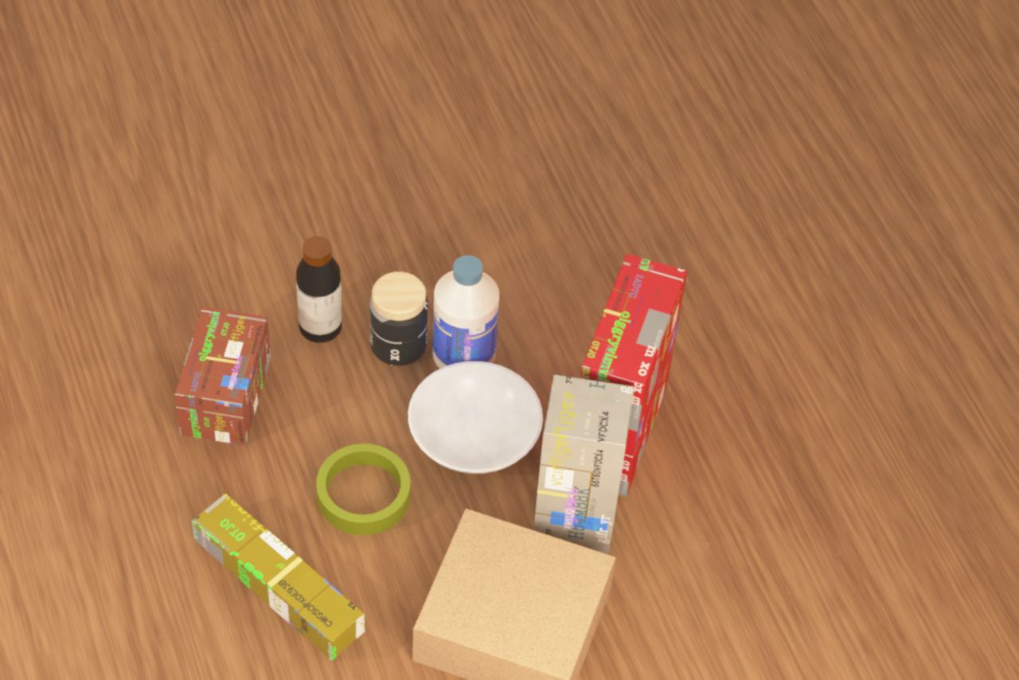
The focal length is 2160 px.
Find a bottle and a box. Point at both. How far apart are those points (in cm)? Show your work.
Bottle: pixel (465, 314), depth ≈ 221.5 cm
Box: pixel (638, 346), depth ≈ 208.5 cm
Offset in the image plane ≈ 17.2 cm
Depth offset = 221.5 − 208.5 = 13.0 cm
Straight-line distance = √(offset in the image plane² + depth offset²) = √(17.2² + 13.0²) = 21.6 cm
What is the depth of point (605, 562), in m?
2.095
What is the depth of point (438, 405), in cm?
226.3
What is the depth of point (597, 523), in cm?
212.8
